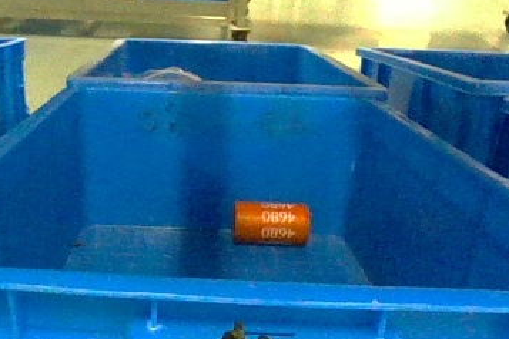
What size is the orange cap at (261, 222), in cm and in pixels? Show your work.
Physical size ≈ 7.8 cm
Edge pixels: (234, 221), (309, 225)
Apparent size = √((309 − 234)² + (225 − 221)²) = 75 px
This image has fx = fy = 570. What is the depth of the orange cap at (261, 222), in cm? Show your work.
Distance from the camera = focal length × physical size ÷ apparent size = 570 × 7.8 ÷ 75 = 59.3 cm
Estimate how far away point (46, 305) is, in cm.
20.5
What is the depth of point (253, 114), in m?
0.593
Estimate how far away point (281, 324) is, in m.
0.206
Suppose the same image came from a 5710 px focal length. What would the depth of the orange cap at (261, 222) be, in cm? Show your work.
Distance from the camera = focal length × physical size ÷ apparent size = 5710 × 7.8 ÷ 75 = 593.8 cm
